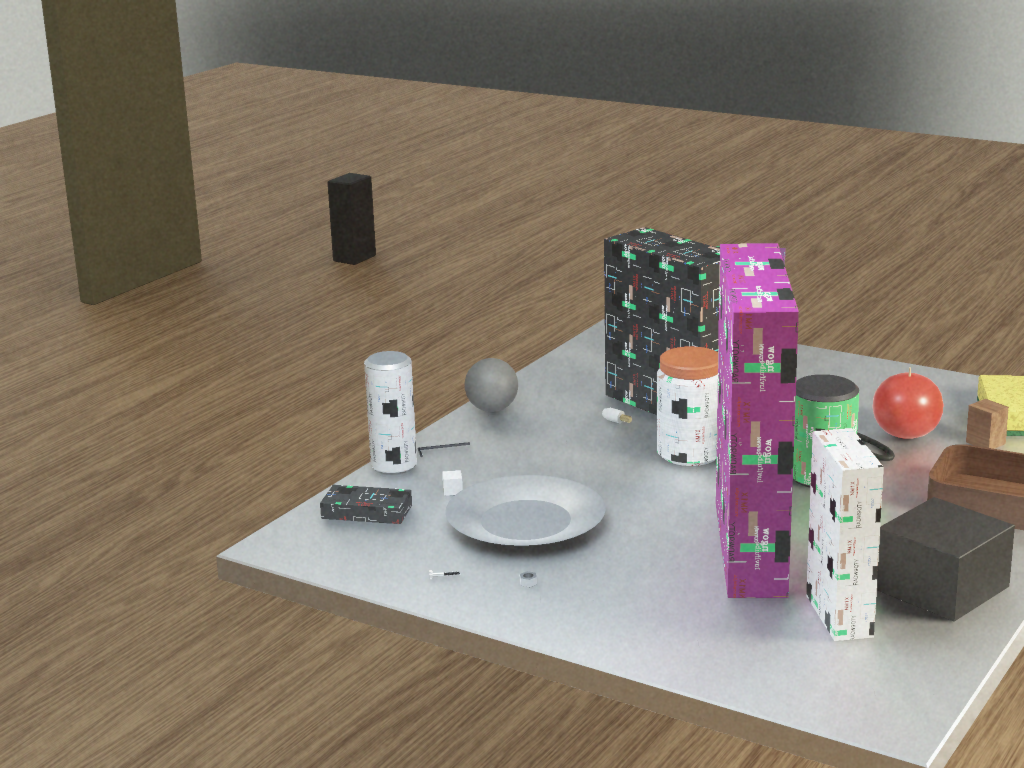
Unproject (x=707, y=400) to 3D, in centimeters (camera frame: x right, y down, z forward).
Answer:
(21.9, 1.9, 190.6)

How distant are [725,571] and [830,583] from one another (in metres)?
0.141

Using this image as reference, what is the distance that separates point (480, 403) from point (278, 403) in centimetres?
206.6

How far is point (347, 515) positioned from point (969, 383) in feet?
2.726

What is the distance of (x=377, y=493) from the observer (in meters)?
1.848

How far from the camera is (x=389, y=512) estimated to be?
1.818 metres

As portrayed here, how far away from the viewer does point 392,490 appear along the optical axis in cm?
185.4

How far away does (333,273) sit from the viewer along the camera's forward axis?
500.6 cm

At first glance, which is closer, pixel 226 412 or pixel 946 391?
pixel 946 391

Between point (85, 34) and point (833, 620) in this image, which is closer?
point (833, 620)

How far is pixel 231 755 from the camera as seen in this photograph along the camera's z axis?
8.871 ft

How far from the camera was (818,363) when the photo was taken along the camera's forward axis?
2.225 m

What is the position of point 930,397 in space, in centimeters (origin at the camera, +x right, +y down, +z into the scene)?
(48.2, 1.6, 195.5)

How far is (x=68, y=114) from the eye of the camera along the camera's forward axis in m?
4.593

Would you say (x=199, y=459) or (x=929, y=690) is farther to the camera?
(x=199, y=459)

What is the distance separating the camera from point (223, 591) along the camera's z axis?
10.533 ft

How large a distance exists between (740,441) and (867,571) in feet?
0.545
